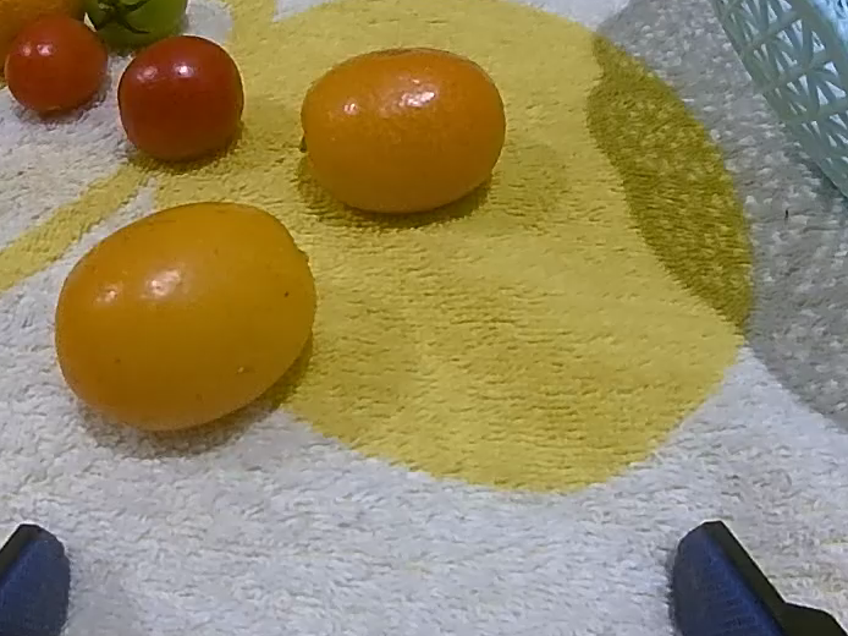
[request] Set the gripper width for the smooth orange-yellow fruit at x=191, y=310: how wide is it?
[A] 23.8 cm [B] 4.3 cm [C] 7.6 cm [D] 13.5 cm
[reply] B
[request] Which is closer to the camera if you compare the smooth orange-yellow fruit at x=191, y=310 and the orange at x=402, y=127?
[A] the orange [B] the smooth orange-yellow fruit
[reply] B
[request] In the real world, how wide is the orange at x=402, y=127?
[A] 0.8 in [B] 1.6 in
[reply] B
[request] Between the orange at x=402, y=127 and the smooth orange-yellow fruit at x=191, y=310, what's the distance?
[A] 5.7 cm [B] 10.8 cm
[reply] A
